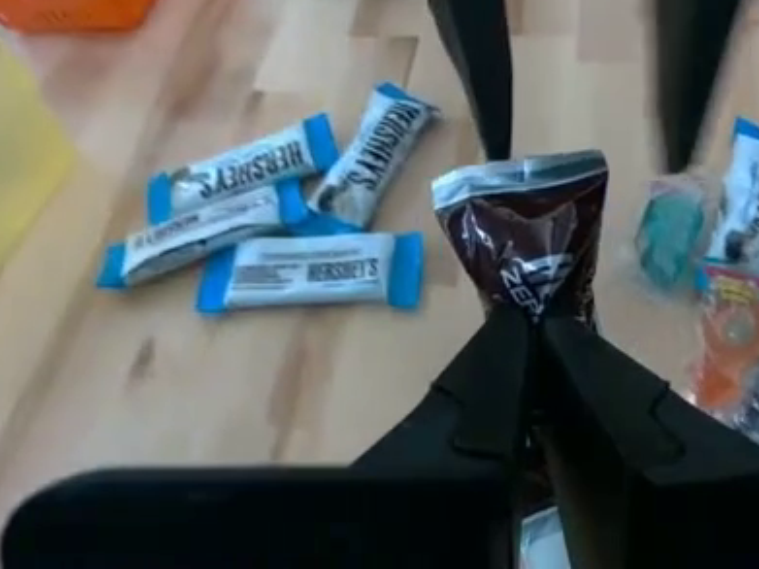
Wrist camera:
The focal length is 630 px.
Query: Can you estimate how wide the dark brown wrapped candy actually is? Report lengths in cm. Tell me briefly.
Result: Close to 2.7 centimetres.
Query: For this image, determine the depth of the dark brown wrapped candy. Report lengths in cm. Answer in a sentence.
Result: The dark brown wrapped candy sits about 10.7 centimetres away.
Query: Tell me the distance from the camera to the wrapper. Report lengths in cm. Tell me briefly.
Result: Estimated at 10.4 centimetres.
